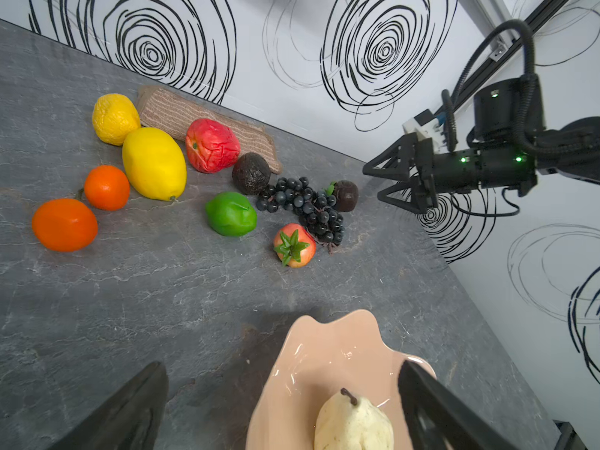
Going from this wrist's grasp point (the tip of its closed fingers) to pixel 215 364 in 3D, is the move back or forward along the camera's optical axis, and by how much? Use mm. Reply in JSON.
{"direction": "forward", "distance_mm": 139}

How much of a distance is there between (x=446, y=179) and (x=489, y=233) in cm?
42.8

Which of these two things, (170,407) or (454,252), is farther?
(454,252)

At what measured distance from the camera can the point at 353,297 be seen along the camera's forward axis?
403 mm

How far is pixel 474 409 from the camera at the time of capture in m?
0.415

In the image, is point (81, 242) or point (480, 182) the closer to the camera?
point (81, 242)

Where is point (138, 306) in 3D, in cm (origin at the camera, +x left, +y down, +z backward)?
(15.1, 7.1, -22.2)

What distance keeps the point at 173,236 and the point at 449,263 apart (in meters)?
0.758

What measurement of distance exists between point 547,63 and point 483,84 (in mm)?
123

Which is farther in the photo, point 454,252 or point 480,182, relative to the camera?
point 454,252

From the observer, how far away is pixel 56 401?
0.527ft

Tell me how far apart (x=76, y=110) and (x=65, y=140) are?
6.0 cm

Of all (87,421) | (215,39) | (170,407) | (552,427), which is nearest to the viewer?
(87,421)

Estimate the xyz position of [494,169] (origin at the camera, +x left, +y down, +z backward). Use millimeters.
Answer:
(-260, -69, -358)

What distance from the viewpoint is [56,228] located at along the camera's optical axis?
0.637 ft

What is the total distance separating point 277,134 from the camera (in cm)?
58.9

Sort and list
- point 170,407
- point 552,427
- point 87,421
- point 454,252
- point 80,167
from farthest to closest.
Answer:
point 454,252 > point 552,427 > point 80,167 > point 170,407 > point 87,421

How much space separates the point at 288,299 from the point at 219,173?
215 mm

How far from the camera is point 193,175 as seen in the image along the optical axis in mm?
361

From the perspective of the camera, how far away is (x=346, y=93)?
0.660 meters

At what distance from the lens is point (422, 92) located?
740 millimetres

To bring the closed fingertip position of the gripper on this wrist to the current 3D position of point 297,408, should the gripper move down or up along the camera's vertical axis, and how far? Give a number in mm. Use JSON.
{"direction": "down", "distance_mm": 112}

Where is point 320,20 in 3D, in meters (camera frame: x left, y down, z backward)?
(-0.038, -0.386, -0.518)

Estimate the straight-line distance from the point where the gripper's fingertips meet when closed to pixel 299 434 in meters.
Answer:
0.188

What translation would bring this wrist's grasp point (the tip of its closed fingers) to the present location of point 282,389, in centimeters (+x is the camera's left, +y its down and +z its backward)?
(1.0, 8.8, -13.4)

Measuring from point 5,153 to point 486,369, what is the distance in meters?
0.780

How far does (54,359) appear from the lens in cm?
17.1
